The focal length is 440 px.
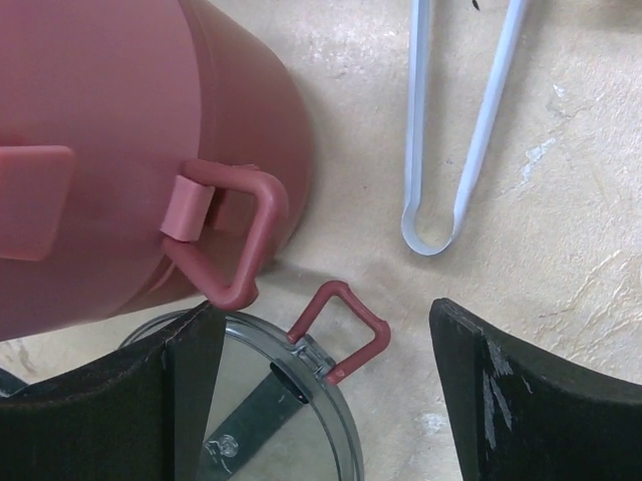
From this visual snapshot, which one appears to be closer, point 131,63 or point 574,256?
point 131,63

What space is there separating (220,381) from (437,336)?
6.23 inches

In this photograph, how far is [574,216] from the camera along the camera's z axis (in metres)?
0.18

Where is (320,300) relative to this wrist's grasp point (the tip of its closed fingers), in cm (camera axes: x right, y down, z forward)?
(-0.2, -0.2, 4.4)

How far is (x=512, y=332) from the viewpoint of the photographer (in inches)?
7.48

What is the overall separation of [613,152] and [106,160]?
7.23 inches

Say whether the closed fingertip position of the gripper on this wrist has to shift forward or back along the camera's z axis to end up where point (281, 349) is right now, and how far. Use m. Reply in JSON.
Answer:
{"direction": "forward", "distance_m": 0.040}

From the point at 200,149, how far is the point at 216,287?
0.145 ft

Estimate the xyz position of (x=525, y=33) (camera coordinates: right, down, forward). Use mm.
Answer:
(88, -89, 186)

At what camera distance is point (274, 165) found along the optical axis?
186 mm

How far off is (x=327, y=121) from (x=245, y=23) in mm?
78

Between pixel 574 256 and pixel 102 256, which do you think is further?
pixel 574 256

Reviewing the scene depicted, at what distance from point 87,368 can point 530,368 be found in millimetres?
92

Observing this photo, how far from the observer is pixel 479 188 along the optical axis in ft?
0.64

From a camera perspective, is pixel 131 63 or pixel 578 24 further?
pixel 578 24

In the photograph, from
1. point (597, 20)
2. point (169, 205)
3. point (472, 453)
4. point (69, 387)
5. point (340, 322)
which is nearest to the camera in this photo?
point (69, 387)

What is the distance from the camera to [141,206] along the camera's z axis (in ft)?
0.40

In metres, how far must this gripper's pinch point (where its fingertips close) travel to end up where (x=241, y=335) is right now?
0.06

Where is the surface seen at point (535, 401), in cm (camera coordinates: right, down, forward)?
(3.7, 2.8, 7.4)

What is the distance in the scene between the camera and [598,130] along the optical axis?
0.572 ft

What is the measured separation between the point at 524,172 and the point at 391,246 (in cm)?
6.8

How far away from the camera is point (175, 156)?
0.13 m

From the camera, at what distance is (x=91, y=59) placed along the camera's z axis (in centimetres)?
10.3

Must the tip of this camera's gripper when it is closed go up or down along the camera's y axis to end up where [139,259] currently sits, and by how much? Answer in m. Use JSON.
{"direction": "up", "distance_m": 0.023}

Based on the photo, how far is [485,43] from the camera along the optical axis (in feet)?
0.63

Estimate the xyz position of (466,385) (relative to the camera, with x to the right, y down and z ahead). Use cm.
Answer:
(3.8, 3.7, 11.0)

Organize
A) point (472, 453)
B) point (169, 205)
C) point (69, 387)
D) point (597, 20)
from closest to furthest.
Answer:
point (69, 387) → point (472, 453) → point (169, 205) → point (597, 20)
